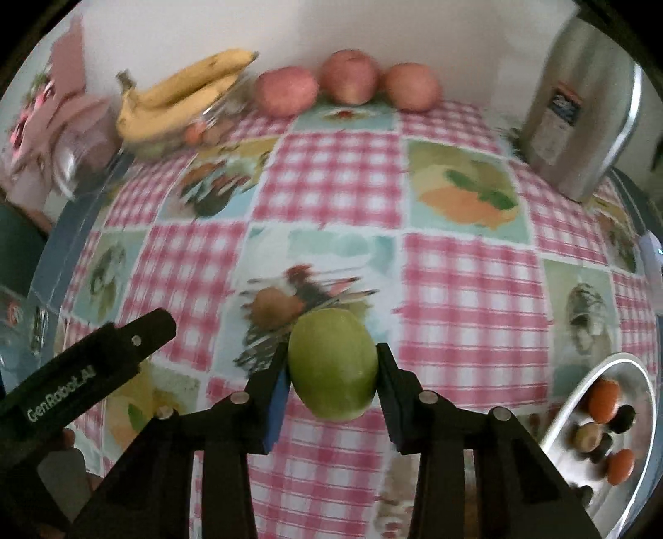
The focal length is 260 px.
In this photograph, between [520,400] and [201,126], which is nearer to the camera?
[520,400]

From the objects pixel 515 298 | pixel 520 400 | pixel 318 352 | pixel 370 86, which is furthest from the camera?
pixel 370 86

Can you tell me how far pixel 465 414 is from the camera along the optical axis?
0.215ft

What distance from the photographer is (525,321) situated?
143mm

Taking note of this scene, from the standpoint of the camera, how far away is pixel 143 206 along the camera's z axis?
232 millimetres

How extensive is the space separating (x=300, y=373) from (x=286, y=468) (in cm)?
8.7

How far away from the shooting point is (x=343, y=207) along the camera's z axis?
19.3cm

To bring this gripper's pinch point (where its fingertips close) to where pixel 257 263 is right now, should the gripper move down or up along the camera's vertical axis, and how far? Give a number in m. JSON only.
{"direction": "up", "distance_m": 0.053}

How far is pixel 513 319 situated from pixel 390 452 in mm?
123

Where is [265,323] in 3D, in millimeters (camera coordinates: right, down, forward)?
(-43, 26, 166)

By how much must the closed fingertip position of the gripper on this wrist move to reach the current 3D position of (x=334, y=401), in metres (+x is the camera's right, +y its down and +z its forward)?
(0.000, 0.010, -0.036)

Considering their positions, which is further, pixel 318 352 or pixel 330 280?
pixel 330 280

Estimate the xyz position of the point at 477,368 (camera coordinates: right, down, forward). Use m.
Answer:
(0.095, 0.054, 0.138)

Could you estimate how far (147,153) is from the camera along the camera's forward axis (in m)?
0.254

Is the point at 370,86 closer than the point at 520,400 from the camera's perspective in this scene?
No

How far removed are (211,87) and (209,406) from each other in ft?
1.117

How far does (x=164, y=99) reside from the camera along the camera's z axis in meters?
0.217

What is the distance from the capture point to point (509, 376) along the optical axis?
132 millimetres

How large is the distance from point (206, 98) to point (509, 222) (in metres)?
0.344

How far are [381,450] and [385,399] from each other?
2.72 inches

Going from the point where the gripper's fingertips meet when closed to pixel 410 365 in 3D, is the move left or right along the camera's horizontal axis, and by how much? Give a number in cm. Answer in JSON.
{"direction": "right", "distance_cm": 4.8}

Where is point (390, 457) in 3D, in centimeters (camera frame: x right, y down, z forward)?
(3.6, 10.4, 12.5)

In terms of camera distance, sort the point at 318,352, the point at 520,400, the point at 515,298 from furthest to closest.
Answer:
the point at 515,298 > the point at 520,400 > the point at 318,352

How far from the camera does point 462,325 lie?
0.150 meters

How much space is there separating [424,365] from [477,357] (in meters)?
0.038

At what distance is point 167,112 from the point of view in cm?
20.9

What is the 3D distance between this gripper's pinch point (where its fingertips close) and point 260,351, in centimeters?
5.6
